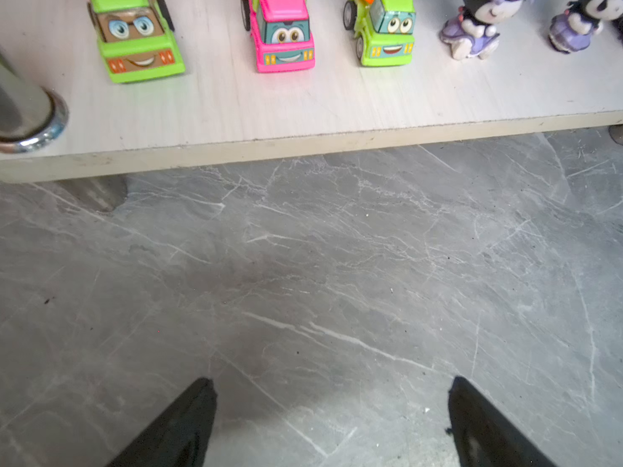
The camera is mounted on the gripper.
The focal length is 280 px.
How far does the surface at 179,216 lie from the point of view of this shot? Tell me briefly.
Its depth is about 18.6 centimetres.
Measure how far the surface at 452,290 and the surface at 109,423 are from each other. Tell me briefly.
~21.3 centimetres
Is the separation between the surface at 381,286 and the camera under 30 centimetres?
yes
